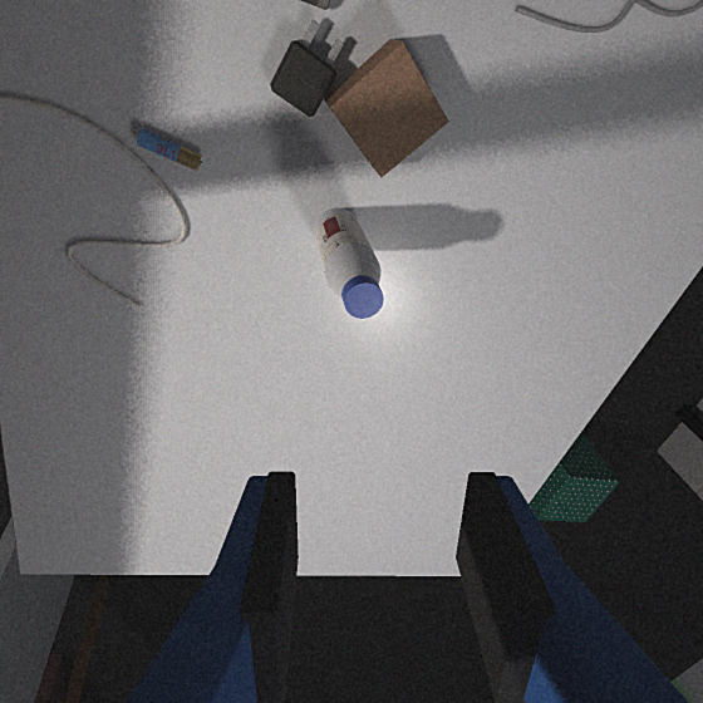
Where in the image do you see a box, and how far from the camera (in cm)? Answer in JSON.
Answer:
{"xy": [387, 107], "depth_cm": 37.4}

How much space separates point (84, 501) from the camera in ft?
2.051

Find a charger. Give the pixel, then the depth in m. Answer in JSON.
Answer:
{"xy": [305, 73], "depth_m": 0.369}

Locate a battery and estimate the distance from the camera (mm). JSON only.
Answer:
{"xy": [168, 150], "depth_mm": 392}

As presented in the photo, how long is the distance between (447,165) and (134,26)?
0.279 meters

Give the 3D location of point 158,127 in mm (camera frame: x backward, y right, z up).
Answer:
(-394, -160, 186)

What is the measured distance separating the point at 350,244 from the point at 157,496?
464mm

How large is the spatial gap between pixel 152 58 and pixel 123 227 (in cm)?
14.3

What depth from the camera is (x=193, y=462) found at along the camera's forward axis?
0.618 m

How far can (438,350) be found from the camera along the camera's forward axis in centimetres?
57.9

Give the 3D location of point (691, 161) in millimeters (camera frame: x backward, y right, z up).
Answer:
(-491, 351, 197)

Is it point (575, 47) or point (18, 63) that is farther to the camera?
point (575, 47)

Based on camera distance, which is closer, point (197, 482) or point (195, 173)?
point (195, 173)

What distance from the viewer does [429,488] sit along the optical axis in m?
0.732

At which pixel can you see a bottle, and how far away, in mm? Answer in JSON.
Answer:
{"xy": [349, 262], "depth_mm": 367}

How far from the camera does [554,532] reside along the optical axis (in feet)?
8.358

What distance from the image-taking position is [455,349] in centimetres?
58.2

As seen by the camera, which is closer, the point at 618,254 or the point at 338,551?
the point at 618,254

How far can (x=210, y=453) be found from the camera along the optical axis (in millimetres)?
614

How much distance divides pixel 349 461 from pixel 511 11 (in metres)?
0.531

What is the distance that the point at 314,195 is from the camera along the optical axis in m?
0.447
